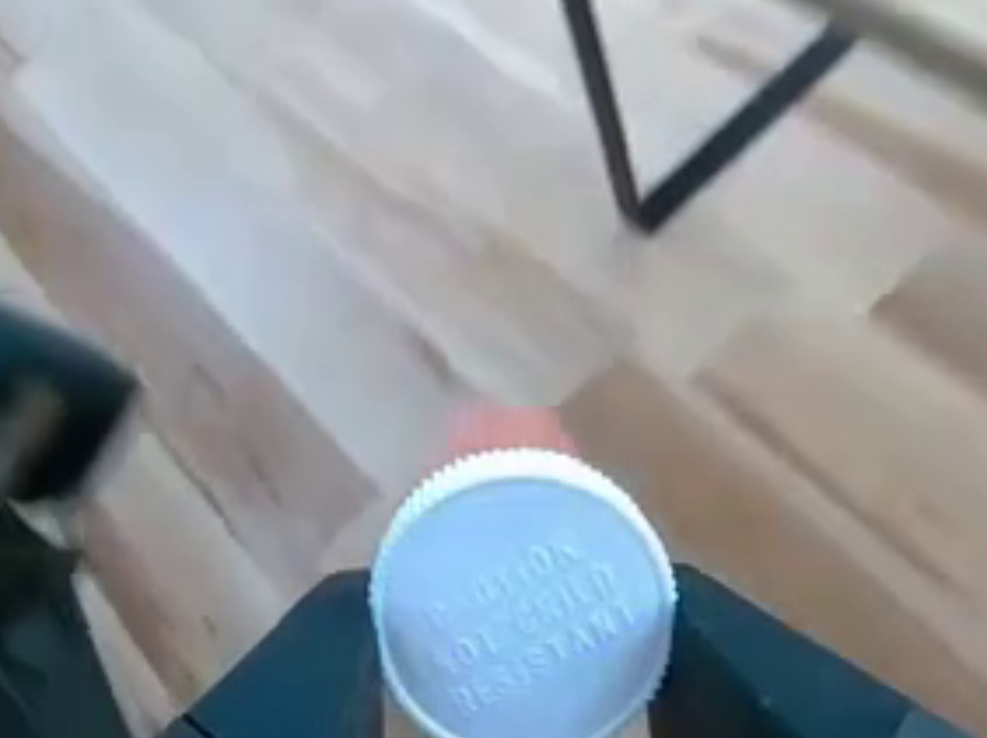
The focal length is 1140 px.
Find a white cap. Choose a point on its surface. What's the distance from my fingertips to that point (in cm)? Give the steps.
Where the fingertips would meet: at (526, 615), depth ~ 10.9 cm
White cap: at (523, 613), depth ~ 9.2 cm
Ahead = object depth - fingertip depth = 9.2 - 10.9 = -1.7 cm
Right of the fingertips ~ -0.2 cm
Down from the fingertips ~ -0.3 cm
Distance = sqrt(ahead**2 + right**2 + down**2) = sqrt((-1.7)**2 + (-0.2)**2 + (-0.3)**2) = 1.7 cm
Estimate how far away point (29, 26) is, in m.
0.492
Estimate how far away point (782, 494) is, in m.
0.302
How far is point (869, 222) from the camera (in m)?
0.329
